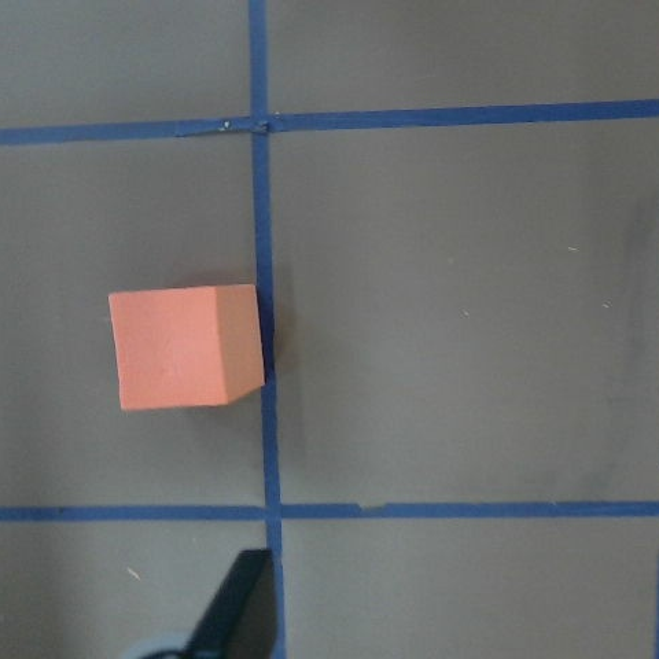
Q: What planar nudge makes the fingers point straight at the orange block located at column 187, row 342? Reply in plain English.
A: Approximately 13.3 centimeters to the left and 3.4 centimeters up.
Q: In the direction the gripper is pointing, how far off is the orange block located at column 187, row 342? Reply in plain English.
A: That'd be 17.4 centimeters.
